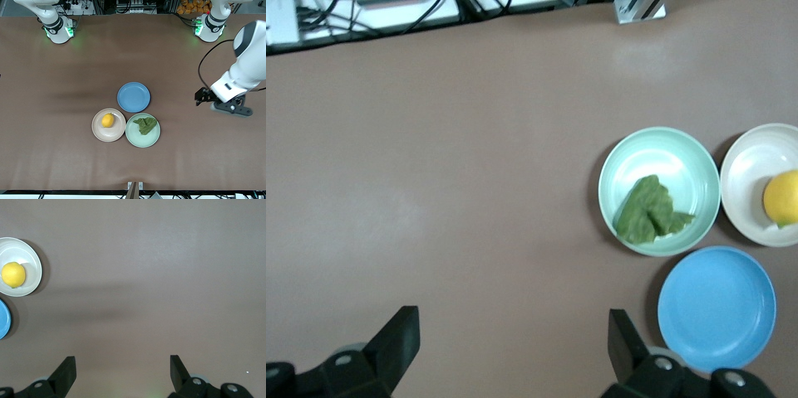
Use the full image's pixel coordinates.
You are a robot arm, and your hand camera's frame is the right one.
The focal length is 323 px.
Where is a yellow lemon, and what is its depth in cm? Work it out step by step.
Position in the image: (783, 199)
Edges: (780, 174), (780, 227)
Apparent size = 227 - 174 = 53 px
Real size ~ 8.4 cm
Distance from the camera = focal length * real size / apparent size = 323 * 8.4 / 53 = 51.2 cm
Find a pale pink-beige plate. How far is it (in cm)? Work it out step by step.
Position in the image: (748, 170)
Edges: (758, 126), (758, 243)
Apparent size = 243 - 126 = 117 px
Real size ~ 18.9 cm
Distance from the camera = focal length * real size / apparent size = 323 * 18.9 / 117 = 52.2 cm
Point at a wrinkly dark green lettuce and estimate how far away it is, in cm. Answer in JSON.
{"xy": [649, 212], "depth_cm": 49.9}
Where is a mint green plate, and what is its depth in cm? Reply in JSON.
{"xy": [683, 164], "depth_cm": 52.1}
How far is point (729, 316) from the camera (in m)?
0.521
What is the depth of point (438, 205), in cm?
48.9
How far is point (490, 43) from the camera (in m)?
0.501
